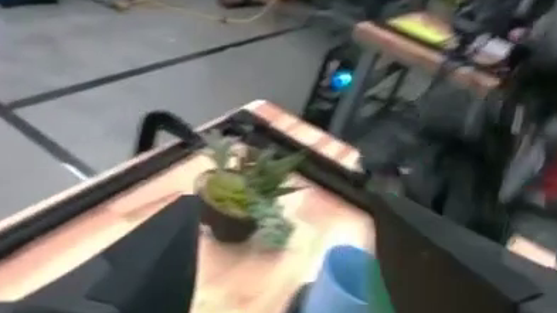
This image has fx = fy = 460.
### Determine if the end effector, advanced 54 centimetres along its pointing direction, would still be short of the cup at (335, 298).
no

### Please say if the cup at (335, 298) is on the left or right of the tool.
right

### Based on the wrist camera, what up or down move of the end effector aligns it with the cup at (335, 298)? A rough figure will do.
24 centimetres down

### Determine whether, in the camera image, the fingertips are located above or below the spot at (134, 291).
above

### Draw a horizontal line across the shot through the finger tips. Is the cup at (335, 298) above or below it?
below

